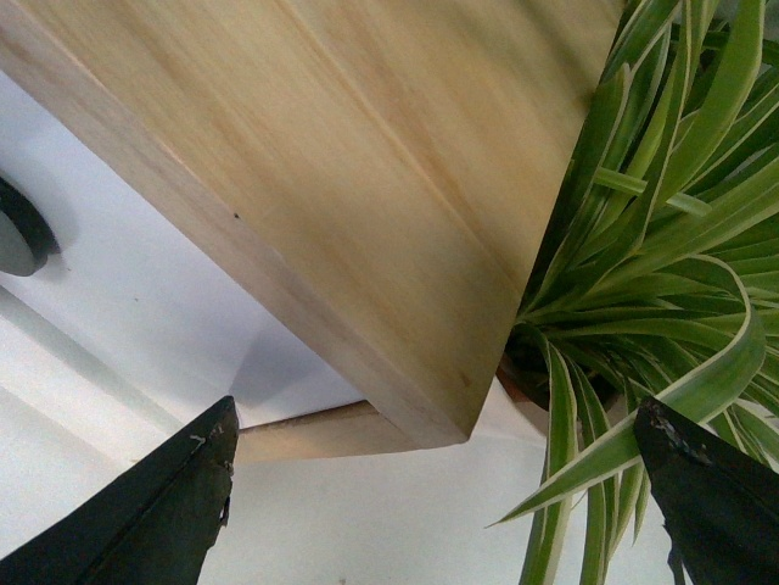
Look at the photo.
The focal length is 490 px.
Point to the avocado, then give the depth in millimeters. I can't see the avocado here.
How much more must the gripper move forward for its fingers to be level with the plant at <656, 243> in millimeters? 96 mm in the pointing direction.
